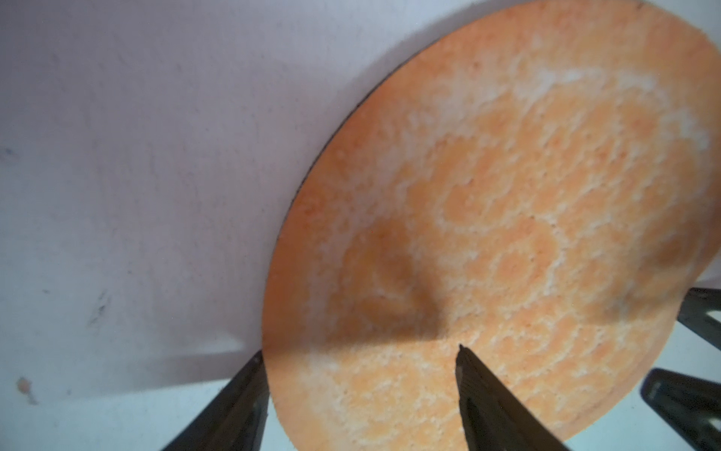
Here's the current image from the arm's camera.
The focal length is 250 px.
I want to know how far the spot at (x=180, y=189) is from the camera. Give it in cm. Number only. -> 7.0
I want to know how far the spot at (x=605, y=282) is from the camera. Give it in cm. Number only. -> 10.9
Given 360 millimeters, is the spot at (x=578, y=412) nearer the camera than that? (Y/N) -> Y
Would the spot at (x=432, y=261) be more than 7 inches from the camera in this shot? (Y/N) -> N
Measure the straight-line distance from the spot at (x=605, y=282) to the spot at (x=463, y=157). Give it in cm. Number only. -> 9.1
